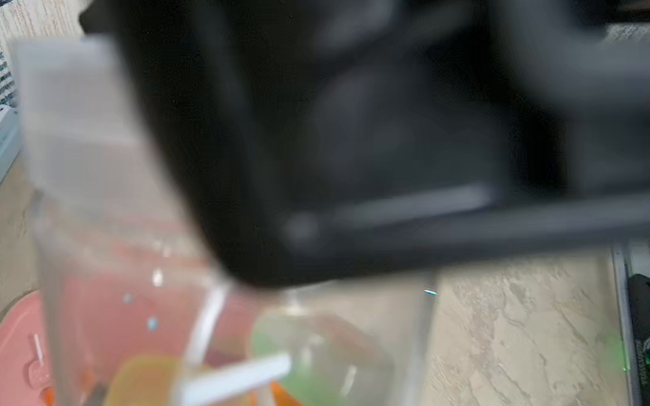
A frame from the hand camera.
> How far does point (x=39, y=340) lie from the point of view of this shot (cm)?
It's roughly 31 centimeters from the lens.
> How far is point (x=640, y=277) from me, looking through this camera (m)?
The depth is 0.50 meters.
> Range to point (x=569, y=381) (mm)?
Its depth is about 426 millimeters.
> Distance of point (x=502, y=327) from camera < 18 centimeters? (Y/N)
N
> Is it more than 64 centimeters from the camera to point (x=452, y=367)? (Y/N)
N
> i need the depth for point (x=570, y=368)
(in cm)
It's roughly 43 centimeters from the lens.
